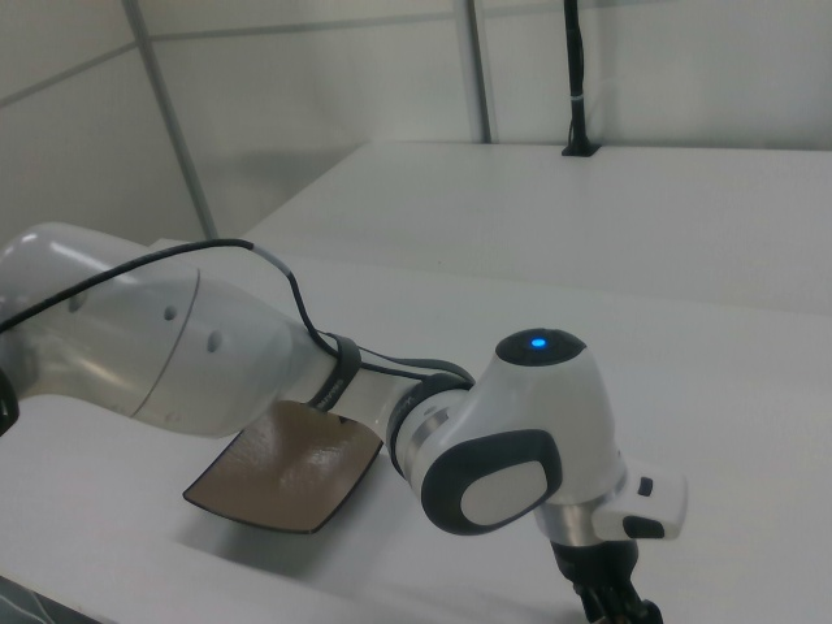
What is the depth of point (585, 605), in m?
0.793
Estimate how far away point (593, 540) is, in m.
0.656
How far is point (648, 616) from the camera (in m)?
0.669
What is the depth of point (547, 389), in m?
0.596
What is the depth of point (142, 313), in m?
0.480
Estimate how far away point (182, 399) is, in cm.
49.5
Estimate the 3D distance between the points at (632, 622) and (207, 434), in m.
0.395
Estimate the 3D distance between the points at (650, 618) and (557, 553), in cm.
9.2
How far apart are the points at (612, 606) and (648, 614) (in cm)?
4.0
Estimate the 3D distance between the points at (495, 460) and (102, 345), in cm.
28.8
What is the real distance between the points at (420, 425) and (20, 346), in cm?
30.0
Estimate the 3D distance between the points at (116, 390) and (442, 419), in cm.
24.9
